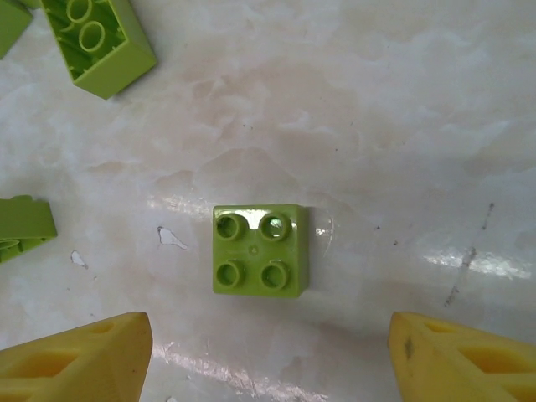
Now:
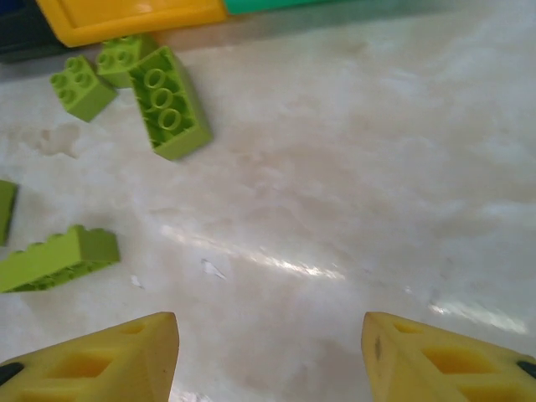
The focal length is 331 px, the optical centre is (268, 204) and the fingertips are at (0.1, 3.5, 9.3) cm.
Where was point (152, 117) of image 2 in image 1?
[71, 38]
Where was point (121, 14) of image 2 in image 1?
out of view
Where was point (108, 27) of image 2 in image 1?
out of view
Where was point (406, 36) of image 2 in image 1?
out of view
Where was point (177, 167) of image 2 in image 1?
[116, 108]
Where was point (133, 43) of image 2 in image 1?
out of view
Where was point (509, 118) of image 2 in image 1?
out of view
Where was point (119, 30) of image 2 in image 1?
out of view
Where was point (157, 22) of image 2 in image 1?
out of view
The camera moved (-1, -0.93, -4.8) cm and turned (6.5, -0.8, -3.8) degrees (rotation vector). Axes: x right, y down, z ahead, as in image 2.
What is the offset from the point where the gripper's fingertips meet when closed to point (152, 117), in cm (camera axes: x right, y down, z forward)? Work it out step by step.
Match in image 1: (71, 38)
Lens distortion: small
With the camera's turn undone = (71, 38) rotated by (-6.5, 0.8, 3.8) degrees = (96, 72)
Disparity in x = 96 - 152 = -56 px
Pixels from centre = 96 - 268 = -172 px
Depth = (focal length * move right - pixels from centre * move ahead) / disparity = (331 * (-1) - (-172) * (-4.8)) / (-56) = (-331 - 825.6) / (-56) = -1156.6 / (-56) = 20.7 cm
Right of the camera = (x - centre x) * depth / focal length = (152 - 268) * 20.7 / 331 = -7.3 cm
Down from the camera = (y - centre y) * depth / focal length = (117 - 204) * 20.7 / 331 = -5.4 cm
From the fingertips = (right, down, depth) - fingertips = (-7.3, -5.4, 20.7) - (0.1, 3.5, 9.3) = (-7.4, -8.9, 11.4) cm
Between the fingers? no
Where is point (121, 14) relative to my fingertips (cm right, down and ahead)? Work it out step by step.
Match in image 1: out of view, so can't triangulate
Estimated depth ≈ 20.0 cm
Right of the camera ≈ -9.0 cm
Down from the camera ≈ -11.7 cm
From the fingertips = (right, down, depth) - fingertips = (-9.0, -11.7, 20.0) - (0.1, 3.5, 9.3) = (-9.1, -15.2, 10.7) cm
Between the fingers? no
